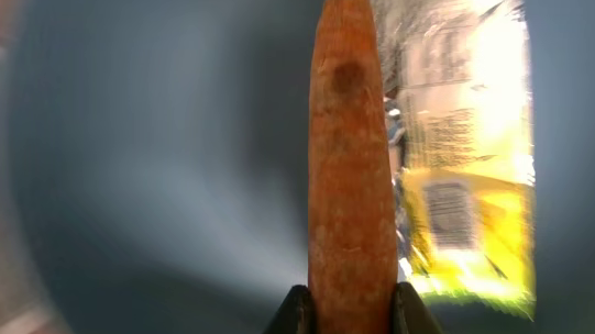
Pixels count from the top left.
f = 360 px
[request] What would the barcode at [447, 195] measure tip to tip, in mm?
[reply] 25 mm
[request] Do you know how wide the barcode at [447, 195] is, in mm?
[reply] 16 mm
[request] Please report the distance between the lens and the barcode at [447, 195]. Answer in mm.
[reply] 131 mm
